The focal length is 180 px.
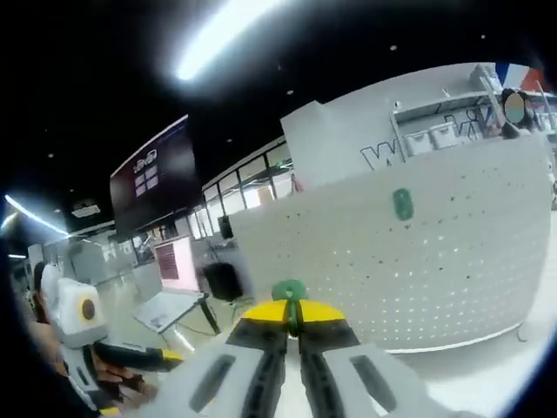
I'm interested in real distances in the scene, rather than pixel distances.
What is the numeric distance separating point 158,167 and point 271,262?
546 mm

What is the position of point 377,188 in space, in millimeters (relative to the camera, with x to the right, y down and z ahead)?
(128, -37, 247)

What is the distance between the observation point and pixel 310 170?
2.881 m

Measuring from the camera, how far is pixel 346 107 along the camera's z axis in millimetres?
2462

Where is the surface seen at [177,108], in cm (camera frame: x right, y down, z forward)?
(-157.3, -148.2, 192.3)

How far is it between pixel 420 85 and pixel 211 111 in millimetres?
3174

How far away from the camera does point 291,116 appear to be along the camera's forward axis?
2.884 meters

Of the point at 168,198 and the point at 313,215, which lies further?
the point at 168,198

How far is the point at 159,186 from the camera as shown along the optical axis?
0.550 meters

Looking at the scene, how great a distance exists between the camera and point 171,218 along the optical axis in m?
0.565

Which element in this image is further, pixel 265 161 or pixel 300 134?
pixel 265 161

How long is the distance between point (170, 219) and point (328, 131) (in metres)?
2.602

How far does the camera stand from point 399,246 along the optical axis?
9.51 inches

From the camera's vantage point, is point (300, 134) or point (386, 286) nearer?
point (386, 286)

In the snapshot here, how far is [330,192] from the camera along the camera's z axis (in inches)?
11.48

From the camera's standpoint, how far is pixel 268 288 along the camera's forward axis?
1.420ft

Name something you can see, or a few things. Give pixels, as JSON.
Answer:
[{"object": "green hook", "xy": [289, 290]}]

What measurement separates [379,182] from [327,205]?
0.310 feet
